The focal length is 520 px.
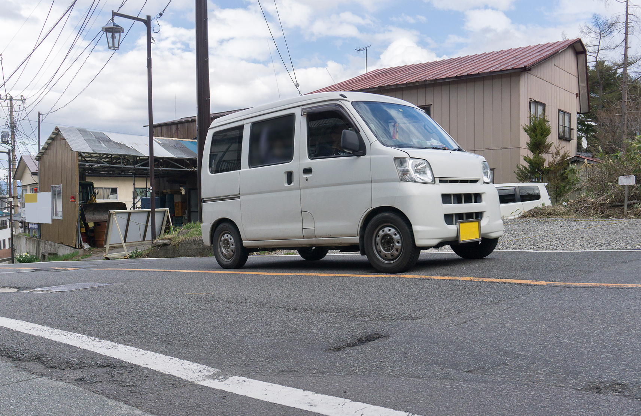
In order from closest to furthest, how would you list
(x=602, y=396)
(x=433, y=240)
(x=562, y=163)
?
(x=602, y=396) < (x=433, y=240) < (x=562, y=163)

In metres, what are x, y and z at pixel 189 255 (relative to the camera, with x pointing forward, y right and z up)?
(14.48, -3.65, -1.33)

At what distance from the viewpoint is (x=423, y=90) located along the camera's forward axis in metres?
21.0

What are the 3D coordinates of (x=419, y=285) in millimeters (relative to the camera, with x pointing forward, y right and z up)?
(5074, 967, -755)

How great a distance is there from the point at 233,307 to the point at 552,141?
18.1 metres

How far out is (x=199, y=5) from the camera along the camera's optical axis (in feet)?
45.4

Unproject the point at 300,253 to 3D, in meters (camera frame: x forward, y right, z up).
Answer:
(8.65, -0.33, -0.76)

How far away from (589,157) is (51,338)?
27.2 m

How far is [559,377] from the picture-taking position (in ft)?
8.45

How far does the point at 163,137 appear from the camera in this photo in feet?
99.3

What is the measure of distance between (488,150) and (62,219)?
19966 mm

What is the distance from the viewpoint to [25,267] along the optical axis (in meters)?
13.0

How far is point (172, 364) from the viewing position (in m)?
3.16

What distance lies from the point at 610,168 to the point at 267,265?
34.2 feet

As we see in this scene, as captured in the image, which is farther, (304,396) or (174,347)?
(174,347)

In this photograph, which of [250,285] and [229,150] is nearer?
[250,285]

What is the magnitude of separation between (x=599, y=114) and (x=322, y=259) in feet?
107

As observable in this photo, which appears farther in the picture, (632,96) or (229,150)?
(632,96)

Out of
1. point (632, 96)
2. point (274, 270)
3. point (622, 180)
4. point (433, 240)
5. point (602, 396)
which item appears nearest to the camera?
point (602, 396)

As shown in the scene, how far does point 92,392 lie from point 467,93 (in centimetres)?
1928

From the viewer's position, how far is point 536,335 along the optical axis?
3.25 meters

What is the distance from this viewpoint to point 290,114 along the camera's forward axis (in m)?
6.93

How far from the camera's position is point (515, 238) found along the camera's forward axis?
9820mm
